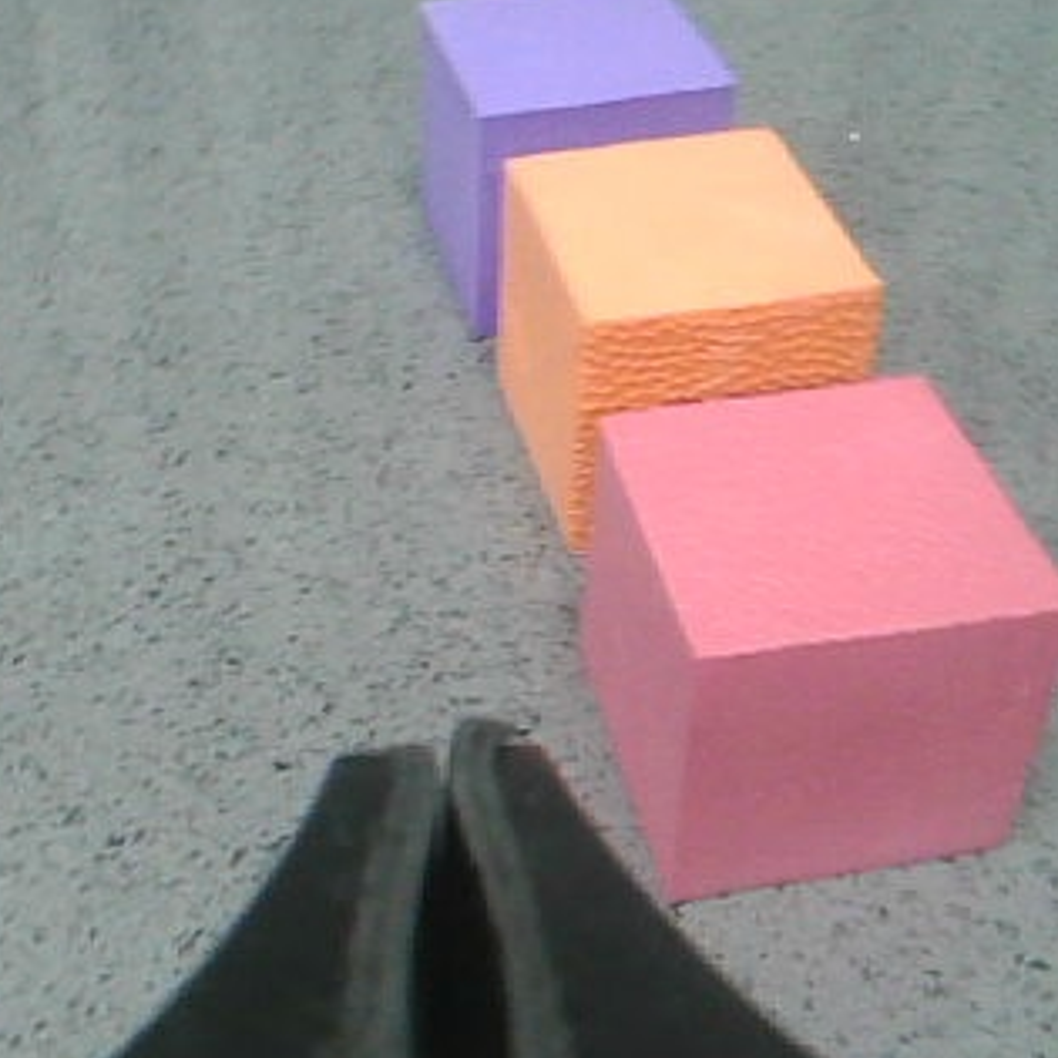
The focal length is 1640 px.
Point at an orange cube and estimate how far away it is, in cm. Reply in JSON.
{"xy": [676, 267], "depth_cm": 31.5}
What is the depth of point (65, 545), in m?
0.346
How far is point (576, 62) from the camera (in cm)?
38.3
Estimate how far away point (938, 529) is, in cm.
25.8
